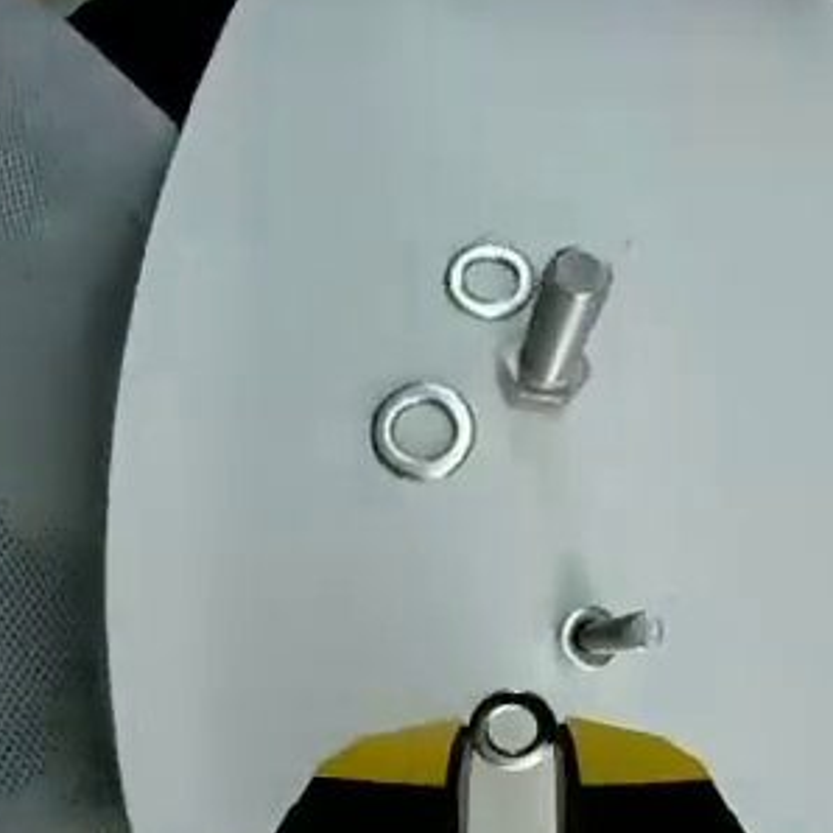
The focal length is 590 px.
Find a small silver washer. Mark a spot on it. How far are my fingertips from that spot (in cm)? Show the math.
Where the fingertips would meet: pixel (536, 707), depth ≈ 12.8 cm
Small silver washer: pixel (420, 395), depth ≈ 21.2 cm
Ahead = object depth − fingertip depth = 21.2 − 12.8 = 8.4 cm
Right of the fingertips ≈ -3.5 cm
Down from the fingertips ≈ -8.1 cm
Total distance = √(ahead² + right² + down²) = √(8.4² + (-3.5)² + (-8.1)²) = 12.2 cm
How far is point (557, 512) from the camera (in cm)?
20.4
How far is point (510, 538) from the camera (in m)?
0.20
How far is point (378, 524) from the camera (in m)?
0.20
